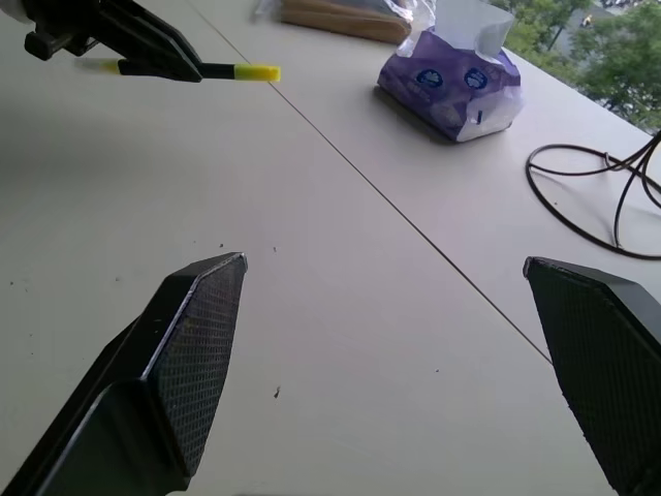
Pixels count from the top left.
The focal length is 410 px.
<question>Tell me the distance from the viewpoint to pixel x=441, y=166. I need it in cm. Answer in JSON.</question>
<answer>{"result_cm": 41.3}</answer>
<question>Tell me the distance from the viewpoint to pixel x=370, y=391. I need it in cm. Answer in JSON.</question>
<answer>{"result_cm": 22.4}</answer>
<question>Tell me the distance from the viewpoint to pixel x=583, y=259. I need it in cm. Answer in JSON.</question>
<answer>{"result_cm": 35.2}</answer>
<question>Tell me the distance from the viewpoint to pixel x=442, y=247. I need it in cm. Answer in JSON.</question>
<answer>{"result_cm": 32.4}</answer>
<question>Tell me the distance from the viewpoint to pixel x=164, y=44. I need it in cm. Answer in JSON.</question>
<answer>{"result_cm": 25.7}</answer>
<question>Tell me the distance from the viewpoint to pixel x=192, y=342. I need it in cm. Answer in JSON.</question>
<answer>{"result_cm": 7.1}</answer>
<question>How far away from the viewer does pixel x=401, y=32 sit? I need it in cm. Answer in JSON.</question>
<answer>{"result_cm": 61.5}</answer>
